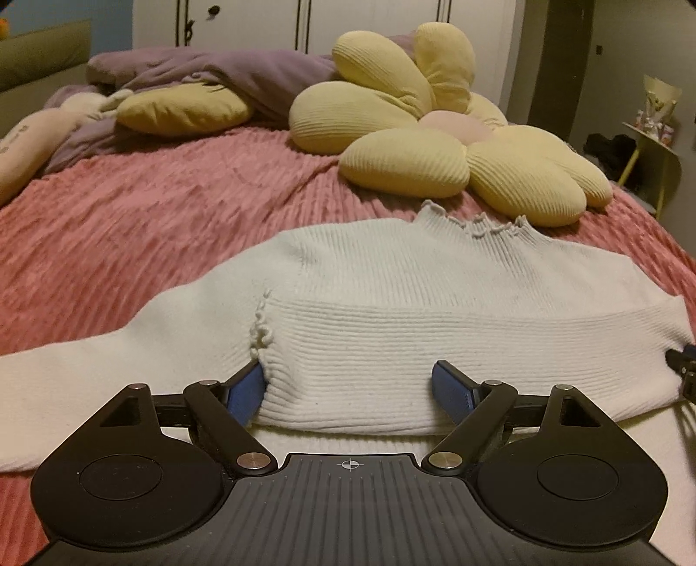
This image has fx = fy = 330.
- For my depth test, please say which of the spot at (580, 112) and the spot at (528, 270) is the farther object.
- The spot at (580, 112).
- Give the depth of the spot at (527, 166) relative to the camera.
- ~317 millimetres.
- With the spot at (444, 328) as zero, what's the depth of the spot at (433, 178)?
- ~125 millimetres.
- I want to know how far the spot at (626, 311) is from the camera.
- ~204 millimetres.
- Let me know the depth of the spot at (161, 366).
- ~155 millimetres.
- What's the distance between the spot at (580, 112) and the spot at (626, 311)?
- ~3025 millimetres.
